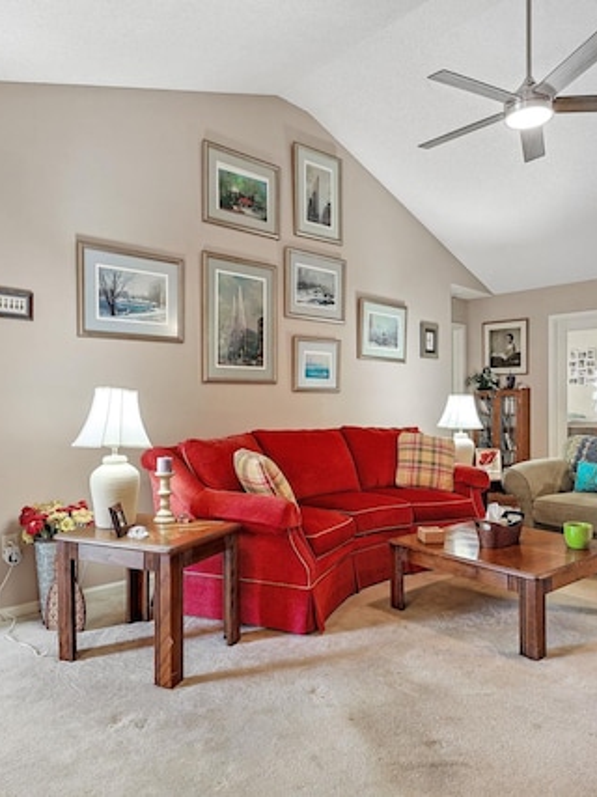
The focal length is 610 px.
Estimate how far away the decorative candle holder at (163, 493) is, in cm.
279.5
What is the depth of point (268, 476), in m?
3.227
